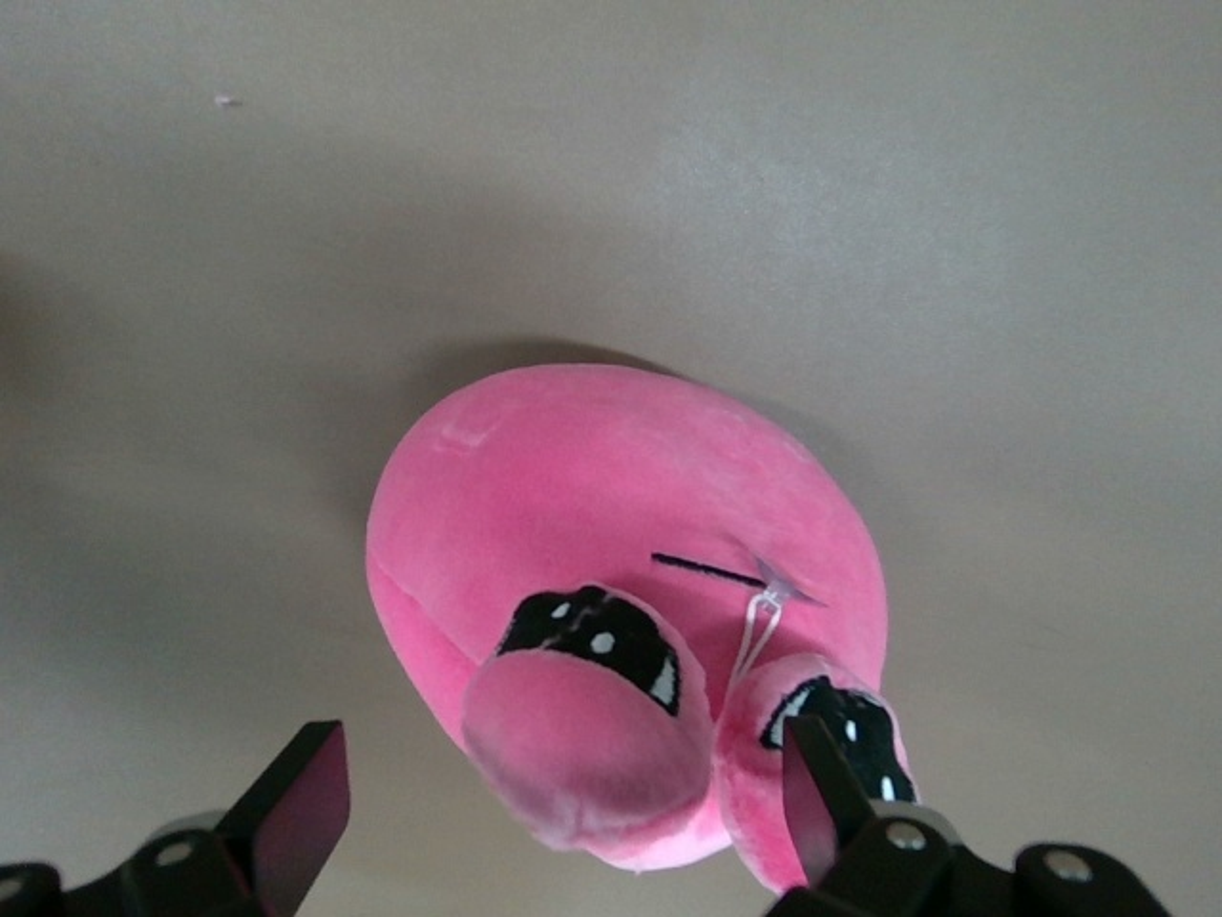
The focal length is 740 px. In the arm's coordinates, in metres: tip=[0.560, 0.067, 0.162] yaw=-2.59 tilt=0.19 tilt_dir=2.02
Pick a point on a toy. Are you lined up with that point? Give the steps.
Toy: at (621, 574)
Spot straight below the gripper: (566, 730)
Error right in the picture ≈ 0.012 m
Error up in the picture ≈ 0.028 m
Picture right, in the arm's axes = (cos(yaw), sin(yaw)) = (cos(-2.59), sin(-2.59)) = (-0.852, -0.524)
Picture up, in the arm's axes = (-sin(yaw), cos(yaw)) = (0.524, -0.852)
Move = error right × picture right + error up × picture up = 0.012 × (-0.852, -0.524) + 0.028 × (0.524, -0.852) = (0.004, -0.030) m
Target = tip + move = (0.560, 0.067) + (0.004, -0.030) = (0.564, 0.037) m
Distance to move = √(0.004² + (-0.030)²) = 0.030 m
Lined up (within 0.02 m)? 0.030 ≥ 0.02, so no
